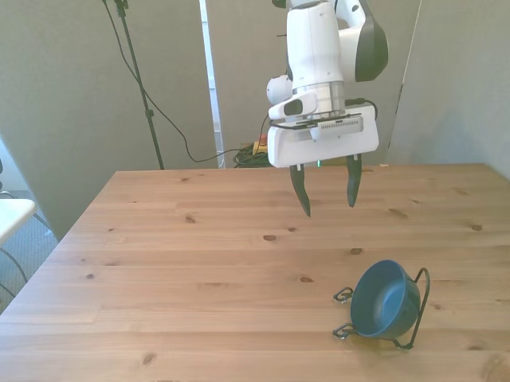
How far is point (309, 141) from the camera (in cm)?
54.4
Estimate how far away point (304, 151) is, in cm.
54.5
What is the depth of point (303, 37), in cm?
49.6
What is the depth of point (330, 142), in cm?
55.1
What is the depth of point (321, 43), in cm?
49.1
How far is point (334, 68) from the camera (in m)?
0.509
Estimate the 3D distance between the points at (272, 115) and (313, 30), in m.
0.143
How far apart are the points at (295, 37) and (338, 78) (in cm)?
9.5
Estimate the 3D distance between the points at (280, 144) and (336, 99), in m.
0.116
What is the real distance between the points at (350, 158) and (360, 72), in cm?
15.9
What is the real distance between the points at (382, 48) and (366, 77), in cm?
5.3
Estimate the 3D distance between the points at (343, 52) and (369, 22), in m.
0.080
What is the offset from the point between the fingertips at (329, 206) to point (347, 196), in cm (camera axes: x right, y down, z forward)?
3.6, -1.9, 0.9
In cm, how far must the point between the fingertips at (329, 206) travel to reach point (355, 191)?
5.4
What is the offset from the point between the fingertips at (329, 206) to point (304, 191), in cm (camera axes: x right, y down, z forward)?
-5.1, -2.9, -2.6
